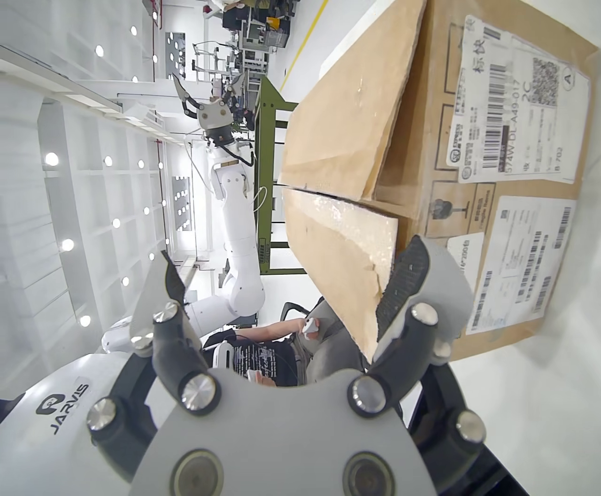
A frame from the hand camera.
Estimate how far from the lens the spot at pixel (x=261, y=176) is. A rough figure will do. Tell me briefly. Roughly 80 cm.
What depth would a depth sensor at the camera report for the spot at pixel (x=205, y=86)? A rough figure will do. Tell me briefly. The camera is 495 cm from the spot at pixel (x=205, y=86).
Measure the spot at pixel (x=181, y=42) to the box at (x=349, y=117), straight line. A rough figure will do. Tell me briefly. About 732 cm, straight-line.
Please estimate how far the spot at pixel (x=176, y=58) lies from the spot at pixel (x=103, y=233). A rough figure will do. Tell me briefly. Roughly 454 cm in a straight line.
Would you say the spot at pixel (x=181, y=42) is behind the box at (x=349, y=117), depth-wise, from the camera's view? yep
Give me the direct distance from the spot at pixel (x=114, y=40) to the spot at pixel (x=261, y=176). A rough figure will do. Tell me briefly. That's roughly 655 cm.
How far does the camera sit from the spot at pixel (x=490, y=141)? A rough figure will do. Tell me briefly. It's 12 cm away.
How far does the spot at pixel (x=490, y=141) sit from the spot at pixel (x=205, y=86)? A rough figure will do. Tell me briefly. Close to 625 cm.
